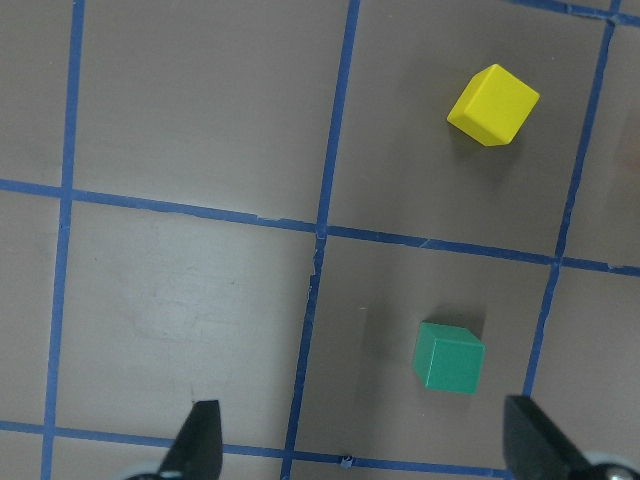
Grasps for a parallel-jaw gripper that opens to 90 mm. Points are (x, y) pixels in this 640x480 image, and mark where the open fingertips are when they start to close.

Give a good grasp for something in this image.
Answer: [[435, 393], [461, 313]]

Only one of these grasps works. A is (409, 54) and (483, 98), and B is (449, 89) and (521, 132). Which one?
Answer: B

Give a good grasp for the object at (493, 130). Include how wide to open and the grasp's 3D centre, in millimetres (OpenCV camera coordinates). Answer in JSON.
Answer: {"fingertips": [[453, 85], [522, 129]], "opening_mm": 77, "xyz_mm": [151, -123, 424]}

